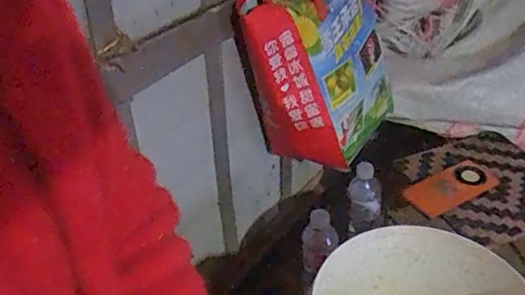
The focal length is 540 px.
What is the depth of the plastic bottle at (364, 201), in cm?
103.9
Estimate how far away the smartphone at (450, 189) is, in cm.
91.5
